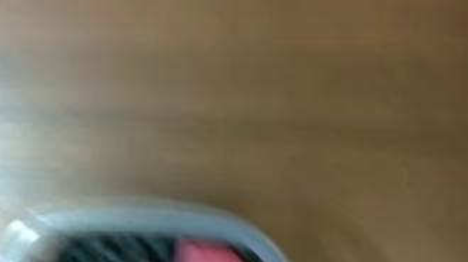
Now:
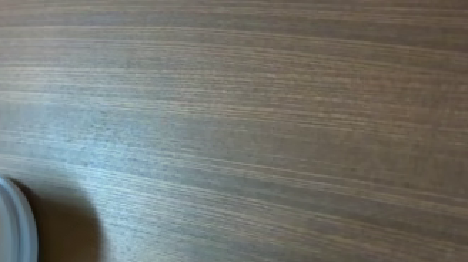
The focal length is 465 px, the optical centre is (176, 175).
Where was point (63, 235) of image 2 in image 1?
out of view
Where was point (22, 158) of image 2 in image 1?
out of view
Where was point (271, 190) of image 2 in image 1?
[92, 116]
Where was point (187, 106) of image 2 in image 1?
out of view
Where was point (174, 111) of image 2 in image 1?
out of view
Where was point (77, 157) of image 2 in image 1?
out of view
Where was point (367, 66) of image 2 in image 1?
out of view
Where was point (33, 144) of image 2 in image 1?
out of view
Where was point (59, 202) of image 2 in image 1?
out of view
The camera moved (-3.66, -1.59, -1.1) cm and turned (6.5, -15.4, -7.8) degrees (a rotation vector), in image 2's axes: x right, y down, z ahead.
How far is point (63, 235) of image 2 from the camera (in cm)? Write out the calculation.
In image 1: out of view, so can't triangulate
Estimated depth ≈ 41.2 cm
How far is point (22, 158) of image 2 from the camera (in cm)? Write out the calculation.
In image 1: out of view, so can't triangulate
Estimated depth ≈ 44.8 cm
